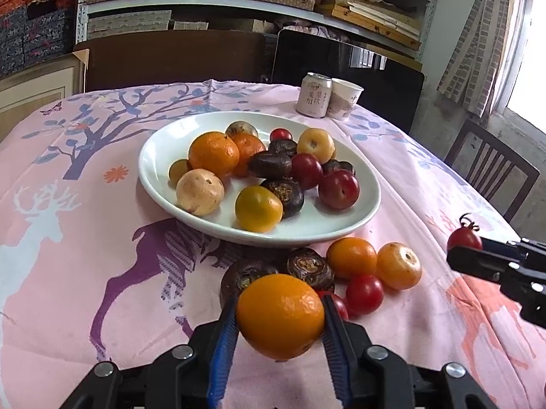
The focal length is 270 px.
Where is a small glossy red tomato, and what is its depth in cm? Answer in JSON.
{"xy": [363, 296], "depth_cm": 17.7}
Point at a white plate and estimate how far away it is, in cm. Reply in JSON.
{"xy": [315, 224], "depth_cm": 24.6}
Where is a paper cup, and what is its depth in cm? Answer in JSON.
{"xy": [346, 94], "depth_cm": 48.9}
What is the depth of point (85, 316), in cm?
14.0
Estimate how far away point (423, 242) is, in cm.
26.6
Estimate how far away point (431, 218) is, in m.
0.304
